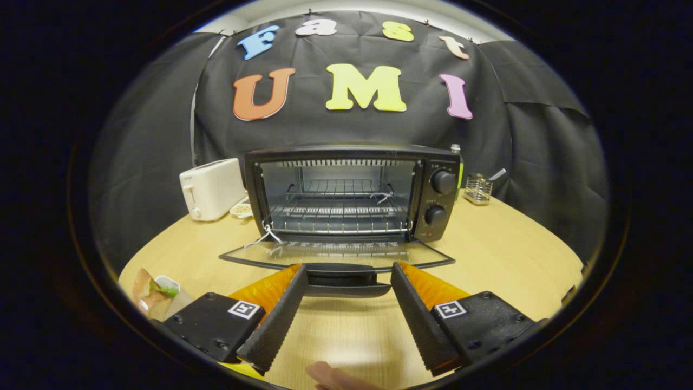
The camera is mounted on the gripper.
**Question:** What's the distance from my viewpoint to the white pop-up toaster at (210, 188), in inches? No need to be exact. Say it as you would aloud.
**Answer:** fourteen inches

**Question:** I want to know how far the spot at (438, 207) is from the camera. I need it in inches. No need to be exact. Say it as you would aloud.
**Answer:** ten inches

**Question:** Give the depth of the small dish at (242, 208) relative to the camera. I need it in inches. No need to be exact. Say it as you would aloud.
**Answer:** sixteen inches

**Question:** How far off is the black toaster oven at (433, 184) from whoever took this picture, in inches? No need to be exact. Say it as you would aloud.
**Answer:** nine inches

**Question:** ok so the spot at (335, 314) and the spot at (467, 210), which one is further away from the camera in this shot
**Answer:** the spot at (467, 210)

